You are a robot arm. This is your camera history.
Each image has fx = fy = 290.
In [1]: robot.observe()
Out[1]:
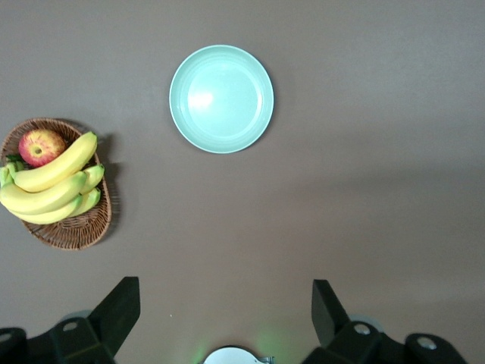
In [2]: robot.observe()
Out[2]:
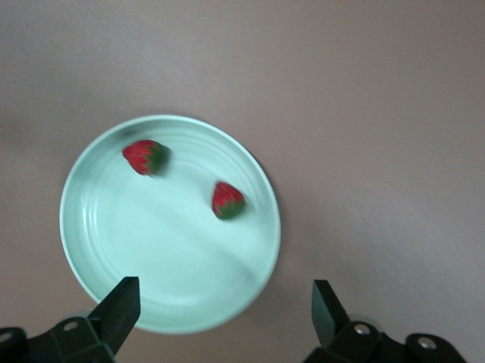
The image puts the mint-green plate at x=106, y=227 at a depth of 0.285 m.
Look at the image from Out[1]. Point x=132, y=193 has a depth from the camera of 0.630 m.
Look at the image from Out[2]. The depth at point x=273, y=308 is 0.294 m.
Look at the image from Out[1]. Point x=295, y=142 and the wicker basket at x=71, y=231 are 0.521 m apart.
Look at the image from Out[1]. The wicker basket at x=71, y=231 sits 0.642 m from the camera.
